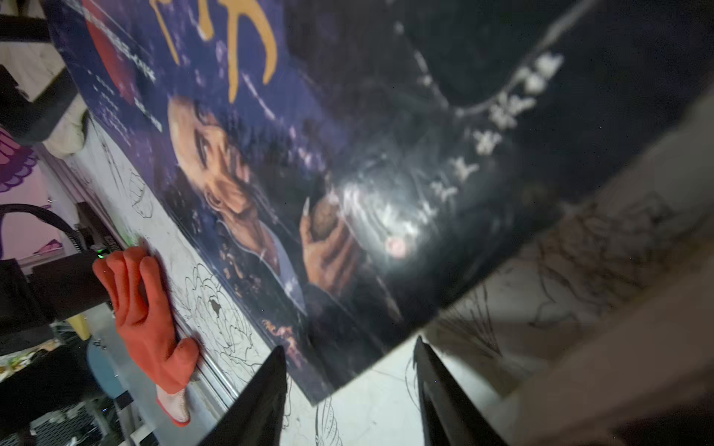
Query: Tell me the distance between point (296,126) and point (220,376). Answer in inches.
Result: ~10.6 in
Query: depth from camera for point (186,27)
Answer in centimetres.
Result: ~7.5 cm
